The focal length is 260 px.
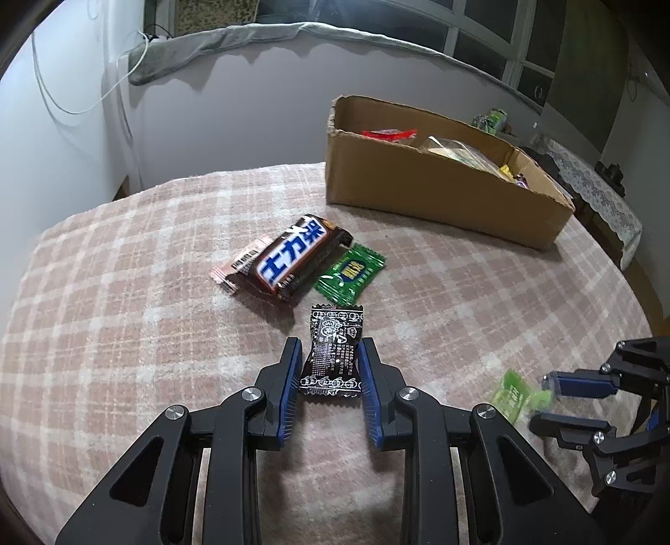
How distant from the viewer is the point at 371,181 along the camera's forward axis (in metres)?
0.184

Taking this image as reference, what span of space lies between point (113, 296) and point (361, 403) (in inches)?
6.72

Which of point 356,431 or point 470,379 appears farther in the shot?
point 470,379

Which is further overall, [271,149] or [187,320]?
[271,149]

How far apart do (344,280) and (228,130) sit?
580 mm

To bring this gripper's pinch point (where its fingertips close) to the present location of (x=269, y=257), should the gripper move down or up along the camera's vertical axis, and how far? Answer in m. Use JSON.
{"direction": "up", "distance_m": 0.047}

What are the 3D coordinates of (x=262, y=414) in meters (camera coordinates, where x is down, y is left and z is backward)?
(0.044, 0.022, -0.073)

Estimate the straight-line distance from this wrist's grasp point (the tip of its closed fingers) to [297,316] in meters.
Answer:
0.025

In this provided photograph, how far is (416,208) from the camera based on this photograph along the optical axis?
20.1 cm

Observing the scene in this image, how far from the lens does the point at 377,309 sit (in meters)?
0.150

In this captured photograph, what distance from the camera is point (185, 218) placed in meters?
0.182

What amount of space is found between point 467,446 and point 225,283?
5.82 inches

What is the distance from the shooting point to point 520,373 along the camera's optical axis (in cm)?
12.4

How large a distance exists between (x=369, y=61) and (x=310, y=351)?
2.311 ft

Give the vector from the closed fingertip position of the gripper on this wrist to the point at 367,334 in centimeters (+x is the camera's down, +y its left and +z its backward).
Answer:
(-0.4, -2.1, -0.8)

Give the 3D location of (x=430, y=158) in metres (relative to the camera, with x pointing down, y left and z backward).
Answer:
(-0.085, -0.070, -0.158)

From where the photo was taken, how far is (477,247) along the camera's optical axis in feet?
0.653

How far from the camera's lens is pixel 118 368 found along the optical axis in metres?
0.102

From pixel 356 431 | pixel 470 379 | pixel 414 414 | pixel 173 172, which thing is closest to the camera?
pixel 414 414

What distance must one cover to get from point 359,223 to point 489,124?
86.0 cm

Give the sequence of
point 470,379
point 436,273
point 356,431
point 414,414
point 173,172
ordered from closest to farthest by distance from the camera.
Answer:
point 414,414 → point 356,431 → point 470,379 → point 436,273 → point 173,172

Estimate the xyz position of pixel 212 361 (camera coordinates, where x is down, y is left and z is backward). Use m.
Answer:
(0.042, 0.060, -0.117)

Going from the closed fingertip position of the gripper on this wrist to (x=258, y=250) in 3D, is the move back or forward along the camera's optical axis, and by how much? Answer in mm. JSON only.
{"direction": "forward", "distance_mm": 34}

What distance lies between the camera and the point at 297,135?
599 mm

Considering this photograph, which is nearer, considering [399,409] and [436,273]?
[399,409]

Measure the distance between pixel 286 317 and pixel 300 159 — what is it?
24.71 inches

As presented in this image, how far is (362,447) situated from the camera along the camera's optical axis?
3.85 inches
